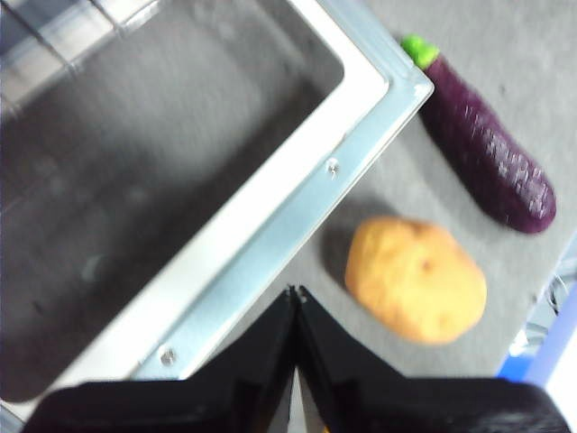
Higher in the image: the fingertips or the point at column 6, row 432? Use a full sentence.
The fingertips are higher in the image.

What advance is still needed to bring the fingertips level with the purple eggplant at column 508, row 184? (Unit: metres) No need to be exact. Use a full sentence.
The forward distance from the fingertips along the approach axis to the purple eggplant is 0.16 m.

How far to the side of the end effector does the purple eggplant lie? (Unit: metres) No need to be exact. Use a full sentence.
The lateral move that lines the hand up with the purple eggplant is 0.14 m right.

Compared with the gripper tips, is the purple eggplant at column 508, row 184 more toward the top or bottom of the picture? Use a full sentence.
The purple eggplant at column 508, row 184 is closer to the top edge than the gripper tips.

